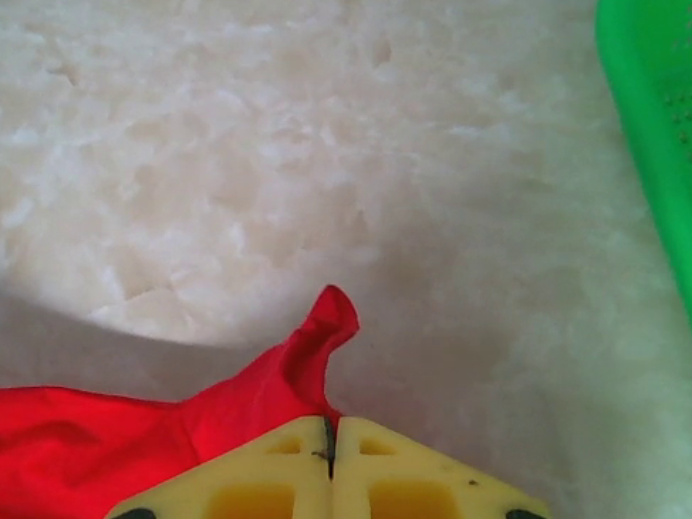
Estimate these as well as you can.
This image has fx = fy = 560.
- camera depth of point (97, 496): 29 centimeters
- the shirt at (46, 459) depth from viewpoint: 30 centimeters
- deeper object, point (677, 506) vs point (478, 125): point (478, 125)
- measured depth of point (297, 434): 8 centimeters
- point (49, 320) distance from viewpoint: 35 centimeters
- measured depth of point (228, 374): 32 centimeters
